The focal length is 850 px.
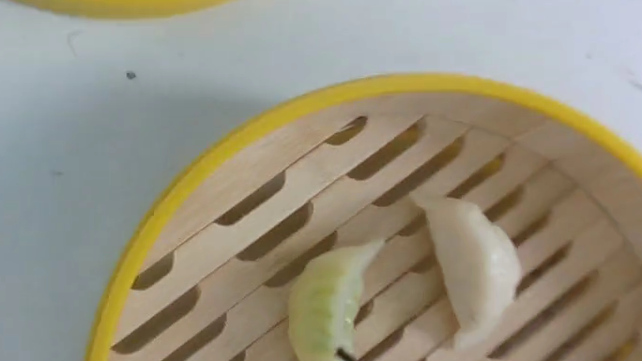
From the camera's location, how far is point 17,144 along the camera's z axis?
30.5 cm

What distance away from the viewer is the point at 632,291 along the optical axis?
302mm

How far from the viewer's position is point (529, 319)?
303mm

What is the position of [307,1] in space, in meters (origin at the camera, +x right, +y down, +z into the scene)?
(-0.006, -0.072, 0.347)

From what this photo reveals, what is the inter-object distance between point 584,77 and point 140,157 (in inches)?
7.66

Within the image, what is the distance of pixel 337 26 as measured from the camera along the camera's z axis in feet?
1.147

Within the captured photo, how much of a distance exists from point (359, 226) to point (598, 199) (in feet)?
0.261

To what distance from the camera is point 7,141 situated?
304mm

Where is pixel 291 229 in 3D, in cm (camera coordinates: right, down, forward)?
(-1.0, 1.7, 29.9)

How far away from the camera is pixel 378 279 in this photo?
29.7 cm

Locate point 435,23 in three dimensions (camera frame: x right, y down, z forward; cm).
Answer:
(4.7, -6.5, 36.4)

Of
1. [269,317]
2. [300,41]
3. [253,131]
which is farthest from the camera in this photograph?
[300,41]

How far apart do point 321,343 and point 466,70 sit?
148mm

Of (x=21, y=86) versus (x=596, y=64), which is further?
(x=596, y=64)

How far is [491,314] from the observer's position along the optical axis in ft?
0.926

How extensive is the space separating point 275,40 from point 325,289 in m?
0.112

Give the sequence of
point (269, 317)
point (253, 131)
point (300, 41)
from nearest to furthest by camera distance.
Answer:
1. point (253, 131)
2. point (269, 317)
3. point (300, 41)

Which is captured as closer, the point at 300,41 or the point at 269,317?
the point at 269,317

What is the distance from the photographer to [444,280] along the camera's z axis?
0.292m

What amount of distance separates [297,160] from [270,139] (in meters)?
0.022

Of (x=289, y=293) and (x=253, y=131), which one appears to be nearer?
(x=253, y=131)

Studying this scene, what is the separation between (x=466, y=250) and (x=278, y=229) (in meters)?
0.064

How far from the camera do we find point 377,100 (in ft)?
0.896
